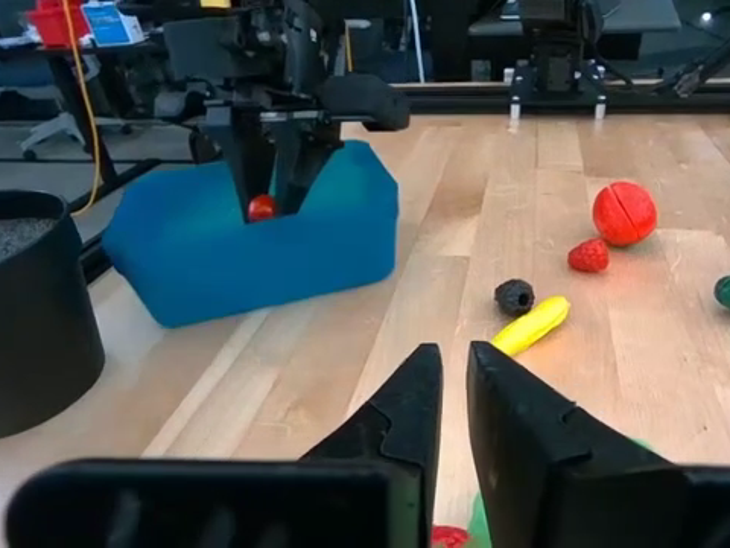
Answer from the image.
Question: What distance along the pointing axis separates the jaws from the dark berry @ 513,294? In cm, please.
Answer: approximately 18.4 cm

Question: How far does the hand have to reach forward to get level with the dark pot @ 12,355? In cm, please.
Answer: approximately 11.3 cm

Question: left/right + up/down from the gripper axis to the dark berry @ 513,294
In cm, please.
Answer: right 5.2 cm; down 5.6 cm

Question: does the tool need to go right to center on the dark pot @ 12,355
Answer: no

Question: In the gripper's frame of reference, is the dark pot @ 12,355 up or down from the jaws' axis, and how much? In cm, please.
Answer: down 6.1 cm

